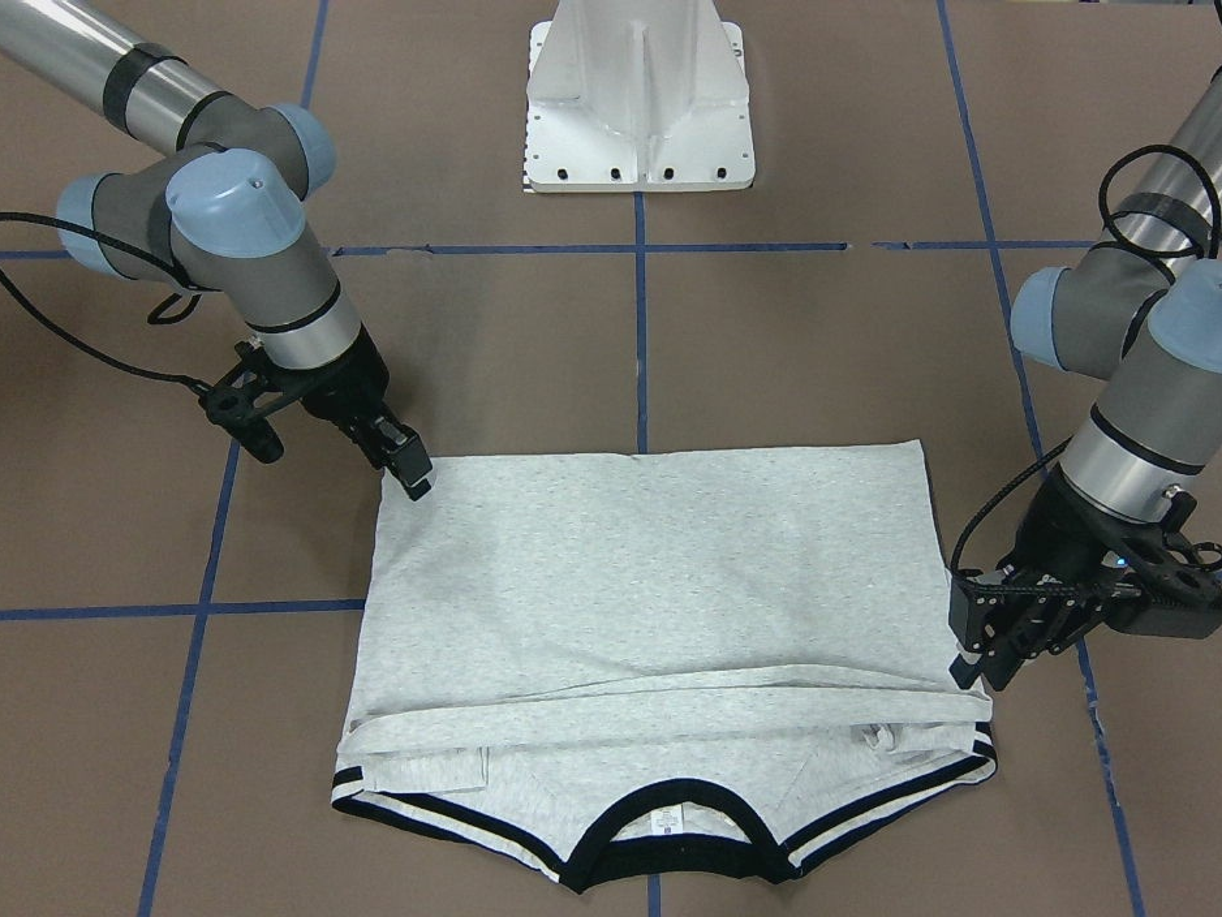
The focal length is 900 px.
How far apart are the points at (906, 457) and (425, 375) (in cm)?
49.2
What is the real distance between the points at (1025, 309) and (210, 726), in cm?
76.2
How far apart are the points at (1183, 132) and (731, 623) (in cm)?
54.8
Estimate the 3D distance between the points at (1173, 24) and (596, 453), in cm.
98.0
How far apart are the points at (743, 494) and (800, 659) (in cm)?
16.7
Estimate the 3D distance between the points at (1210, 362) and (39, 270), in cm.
110.2
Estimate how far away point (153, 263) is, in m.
0.625
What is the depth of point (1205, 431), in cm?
52.1
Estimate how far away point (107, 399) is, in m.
0.887
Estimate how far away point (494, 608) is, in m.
0.812
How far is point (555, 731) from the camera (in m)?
0.764
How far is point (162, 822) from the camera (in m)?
0.738
